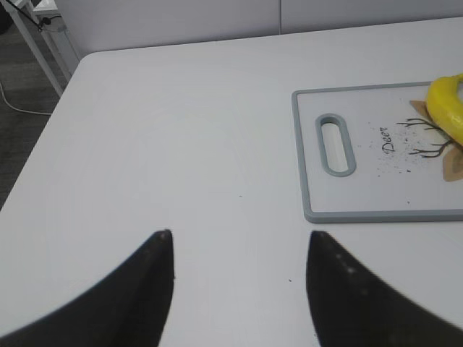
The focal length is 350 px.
How far must I push the gripper forward so the fingertips line up with the board at pixel (x=376, y=215)? roughly 24.1cm
I'm aiming for the board at pixel (x=376, y=215): left or right from here? right
